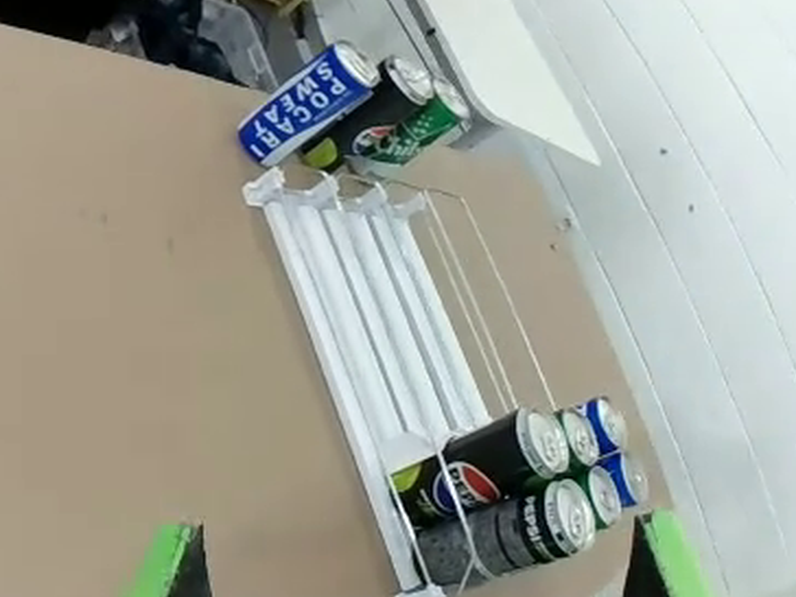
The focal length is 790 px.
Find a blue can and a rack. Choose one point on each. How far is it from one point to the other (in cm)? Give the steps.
Blue can: pixel (337, 77), depth ≈ 64.2 cm
Rack: pixel (405, 388), depth ≈ 69.7 cm
Gap in the image plane ≈ 27.1 cm
Depth gap = 69.7 - 64.2 = 5.5 cm
Straight-line distance = √(gap in the image plane² + depth gap²) = √(27.1² + 5.5²) = 27.7 cm
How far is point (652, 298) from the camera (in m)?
1.939
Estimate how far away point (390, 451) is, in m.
0.615
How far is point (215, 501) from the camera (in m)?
0.504
